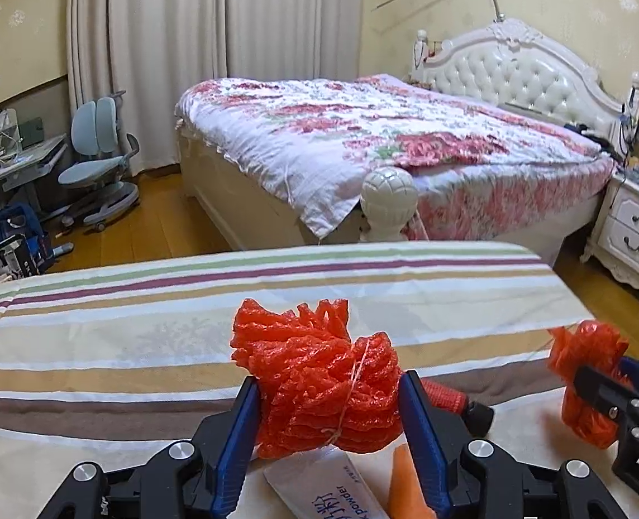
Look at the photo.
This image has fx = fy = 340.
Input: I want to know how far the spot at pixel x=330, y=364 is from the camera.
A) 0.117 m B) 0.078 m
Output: A
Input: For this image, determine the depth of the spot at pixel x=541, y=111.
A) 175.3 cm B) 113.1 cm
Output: A
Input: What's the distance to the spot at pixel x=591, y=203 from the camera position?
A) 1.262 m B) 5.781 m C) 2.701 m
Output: A
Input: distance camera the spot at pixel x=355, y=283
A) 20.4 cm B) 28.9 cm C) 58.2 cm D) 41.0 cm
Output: B
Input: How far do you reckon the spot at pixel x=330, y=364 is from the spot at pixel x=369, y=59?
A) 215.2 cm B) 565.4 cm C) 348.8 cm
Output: C
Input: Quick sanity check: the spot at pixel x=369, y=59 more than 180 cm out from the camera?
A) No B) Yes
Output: B
